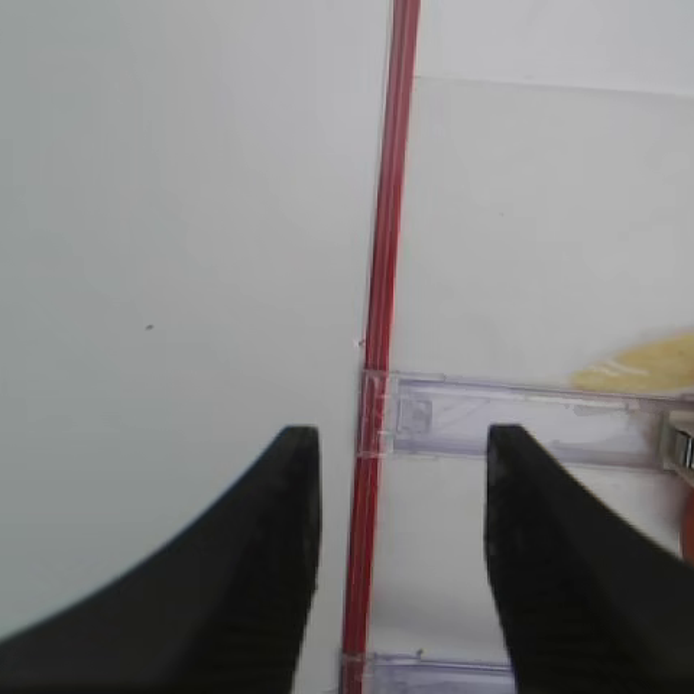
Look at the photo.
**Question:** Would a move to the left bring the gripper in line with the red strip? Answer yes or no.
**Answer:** Yes.

